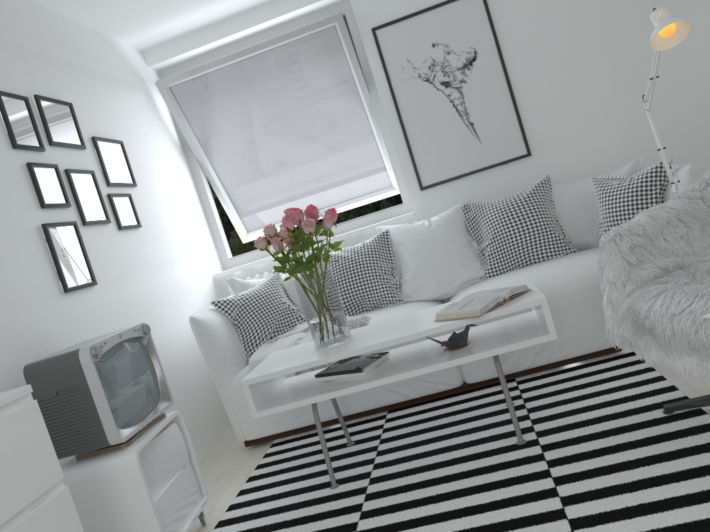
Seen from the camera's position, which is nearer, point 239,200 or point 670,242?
point 670,242

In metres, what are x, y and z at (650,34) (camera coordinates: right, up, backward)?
(1.76, 1.38, -3.68)

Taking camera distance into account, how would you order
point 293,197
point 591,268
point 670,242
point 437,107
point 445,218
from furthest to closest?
point 293,197 > point 437,107 > point 445,218 > point 591,268 > point 670,242

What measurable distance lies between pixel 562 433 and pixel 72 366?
68.6 inches

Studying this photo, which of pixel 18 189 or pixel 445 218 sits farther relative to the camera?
pixel 445 218

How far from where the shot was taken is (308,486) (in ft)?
8.24

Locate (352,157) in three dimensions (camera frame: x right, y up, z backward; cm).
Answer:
(-2, 77, -438)

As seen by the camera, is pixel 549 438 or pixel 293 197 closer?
pixel 549 438

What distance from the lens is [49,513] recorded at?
1.60 meters

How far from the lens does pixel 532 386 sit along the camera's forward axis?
2.85 m

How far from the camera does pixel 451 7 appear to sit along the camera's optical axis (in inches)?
150

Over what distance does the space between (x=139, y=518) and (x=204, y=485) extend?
469 mm

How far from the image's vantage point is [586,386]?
264 centimetres

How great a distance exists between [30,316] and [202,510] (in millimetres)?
1006

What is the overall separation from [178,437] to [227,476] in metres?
0.62

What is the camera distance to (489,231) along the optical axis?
11.2 ft

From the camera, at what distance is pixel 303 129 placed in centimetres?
425

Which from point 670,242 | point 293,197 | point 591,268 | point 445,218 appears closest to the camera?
point 670,242

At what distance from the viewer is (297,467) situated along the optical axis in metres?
2.77

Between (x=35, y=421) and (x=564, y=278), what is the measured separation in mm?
2287

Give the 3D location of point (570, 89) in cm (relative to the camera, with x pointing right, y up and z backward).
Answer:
(132, 109, -378)

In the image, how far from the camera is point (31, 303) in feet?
7.90

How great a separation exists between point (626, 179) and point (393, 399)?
1.59m
